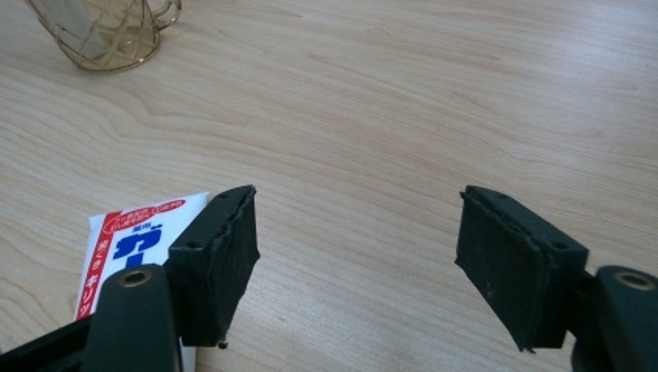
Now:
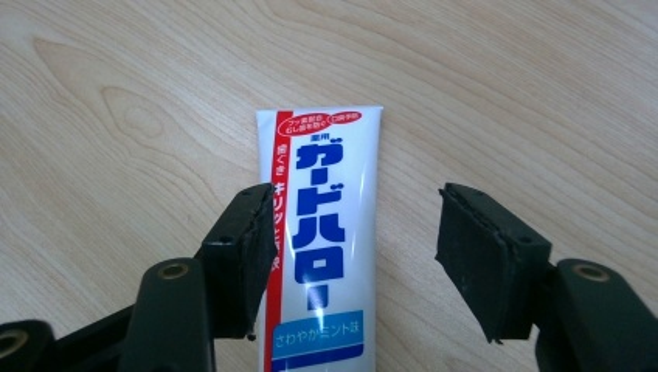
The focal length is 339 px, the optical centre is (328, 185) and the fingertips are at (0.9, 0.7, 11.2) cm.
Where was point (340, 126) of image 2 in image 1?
[163, 214]
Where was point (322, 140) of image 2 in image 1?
[143, 229]
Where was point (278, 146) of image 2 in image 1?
[100, 243]
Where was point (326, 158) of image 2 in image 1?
[144, 244]
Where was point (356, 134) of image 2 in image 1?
[176, 217]
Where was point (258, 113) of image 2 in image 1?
[91, 219]
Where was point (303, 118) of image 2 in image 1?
[129, 214]
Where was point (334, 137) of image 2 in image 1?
[155, 224]
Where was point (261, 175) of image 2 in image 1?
[81, 274]
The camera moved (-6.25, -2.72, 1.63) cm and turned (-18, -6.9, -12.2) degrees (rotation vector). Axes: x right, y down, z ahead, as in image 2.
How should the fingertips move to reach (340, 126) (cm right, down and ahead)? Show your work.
Match in image 1: (163, 214)
Lens distortion: small
Corrected for the turn = (163, 214) rotated by (18, 6.9, 12.2) degrees = (215, 77)
Parallax in x = 215 - 340 = -125 px
Pixels from centre = 215 - 328 = -113 px
Depth = (focal length × move right - pixels from centre × move ahead) / parallax = (339 × (-6.25) - (-113) × 1.63) / (-125) = (-2118.75 - (-184.19)) / (-125) = -1934.56 / (-125) = 15.5 cm
Right of the camera = (x - centre x) × depth / focal length = (340 - 328) × 15.5 / 339 = 0.5 cm
Down from the camera = (y - centre y) × depth / focal length = (126 - 185) × 15.5 / 339 = -2.7 cm
Offset = (right, down, depth) - fingertips = (0.5, -2.7, 15.5) - (0.9, 0.7, 11.2) = (-0.4, -3.4, 4.3) cm
If I closed now, would that point be between the fingertips? no
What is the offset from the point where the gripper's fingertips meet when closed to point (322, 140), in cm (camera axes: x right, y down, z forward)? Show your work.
Match in image 1: (143, 229)
Lens distortion: small
Corrected for the turn = (143, 229) rotated by (18, 6.9, 12.2) degrees = (195, 88)
Parallax in x = 195 - 322 = -127 px
Pixels from centre = 195 - 328 = -133 px
Depth = (focal length × move right - pixels from centre × move ahead) / parallax = (339 × (-6.25) - (-133) × 1.63) / (-127) = (-2118.75 - (-216.79)) / (-127) = -1901.96 / (-127) = 15.0 cm
Right of the camera = (x - centre x) × depth / focal length = (322 - 328) × 15.0 / 339 = -0.3 cm
Down from the camera = (y - centre y) × depth / focal length = (140 - 185) × 15.0 / 339 = -2.0 cm
Offset = (right, down, depth) - fingertips = (-0.3, -2.0, 15.0) - (0.9, 0.7, 11.2) = (-1.2, -2.7, 3.8) cm
If I closed now, would that point be between the fingertips? no
